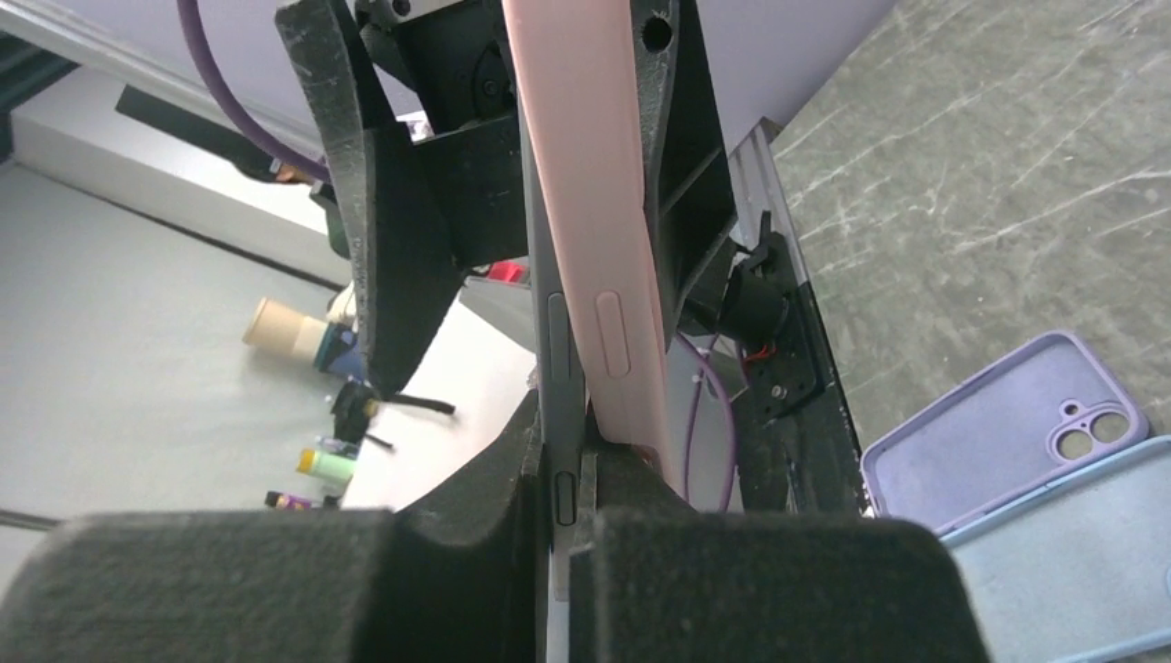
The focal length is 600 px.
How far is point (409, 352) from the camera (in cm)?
17.4
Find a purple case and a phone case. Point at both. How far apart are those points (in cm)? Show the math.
Purple case: at (986, 445), depth ≈ 34.7 cm
Phone case: at (1062, 558), depth ≈ 29.3 cm
Difference in the image plane ≈ 4.6 cm
Depth difference = 34.7 − 29.3 = 5.4 cm
Distance = √(difference in the image plane² + depth difference²) = √(4.6² + 5.4²) = 7.1 cm
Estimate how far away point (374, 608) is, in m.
0.03
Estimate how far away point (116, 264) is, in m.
2.75
